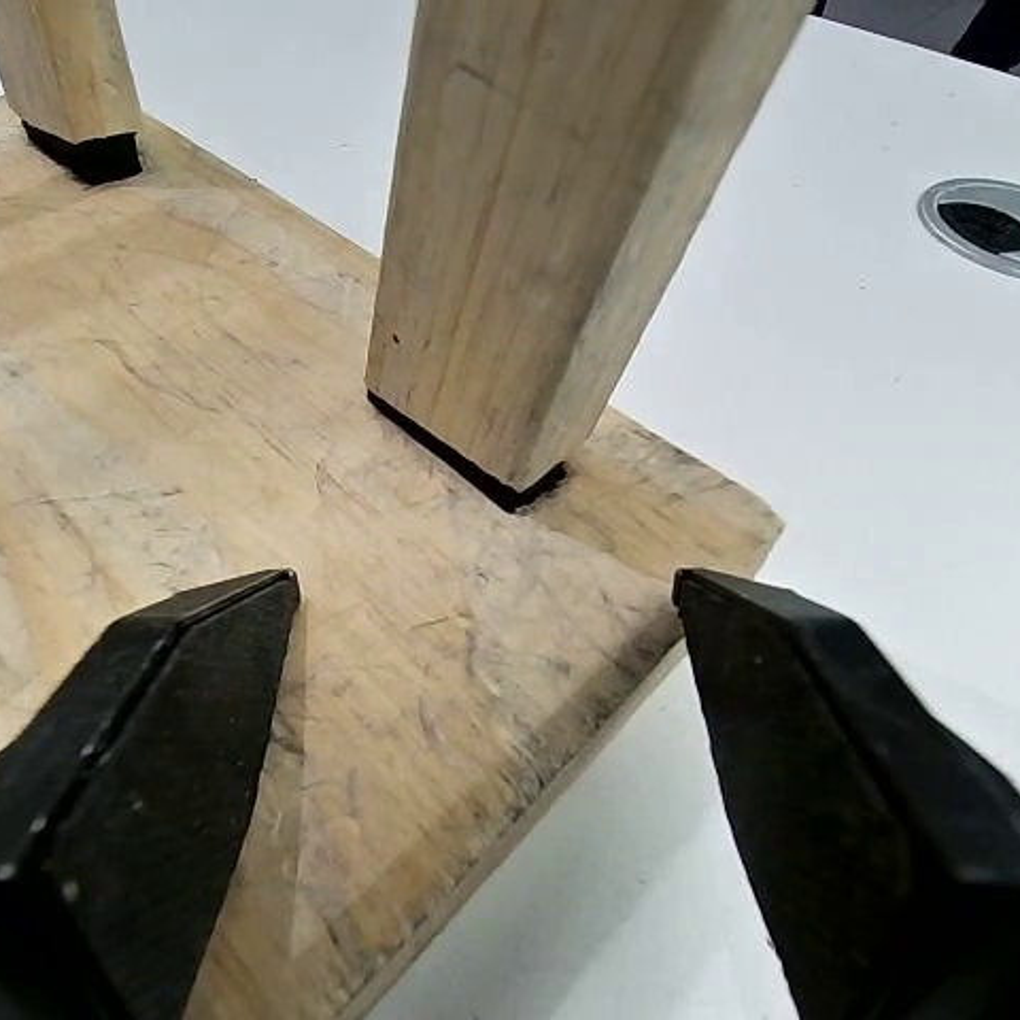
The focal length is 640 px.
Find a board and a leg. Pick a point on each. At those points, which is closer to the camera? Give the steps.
Board: at (96, 409), depth ≈ 12.3 cm
Leg: at (572, 128), depth ≈ 7.0 cm
Comparison: 7.0 < 12.3
Answer: leg
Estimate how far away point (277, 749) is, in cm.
9.0
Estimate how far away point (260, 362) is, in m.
0.13
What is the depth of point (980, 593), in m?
0.13
